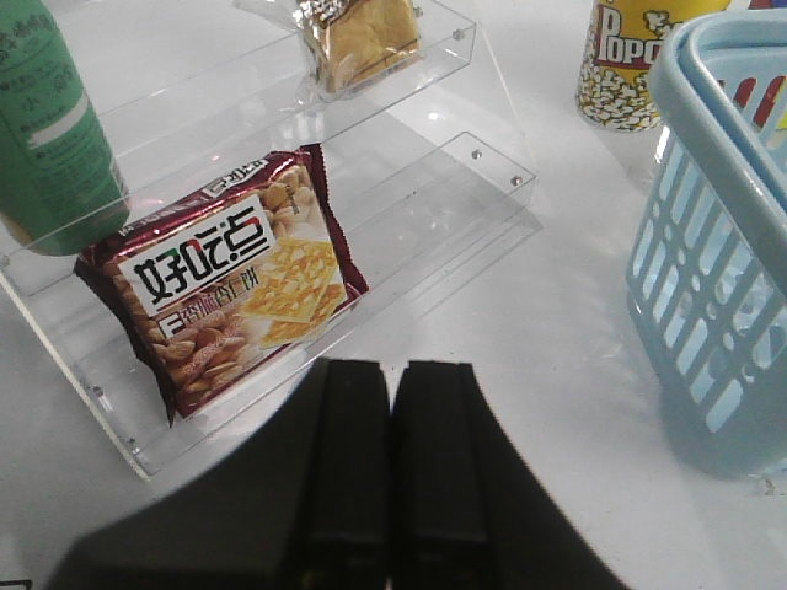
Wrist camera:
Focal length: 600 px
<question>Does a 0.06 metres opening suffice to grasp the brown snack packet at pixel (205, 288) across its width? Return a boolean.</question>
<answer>False</answer>
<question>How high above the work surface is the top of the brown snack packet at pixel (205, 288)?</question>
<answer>It reaches 0.13 metres.</answer>
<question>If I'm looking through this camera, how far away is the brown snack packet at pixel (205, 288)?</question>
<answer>About 0.33 metres.</answer>
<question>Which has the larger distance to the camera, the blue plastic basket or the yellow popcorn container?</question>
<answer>The farther one is the yellow popcorn container.</answer>
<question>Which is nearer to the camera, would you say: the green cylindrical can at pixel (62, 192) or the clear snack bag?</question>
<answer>It looks like the green cylindrical can is nearer.</answer>
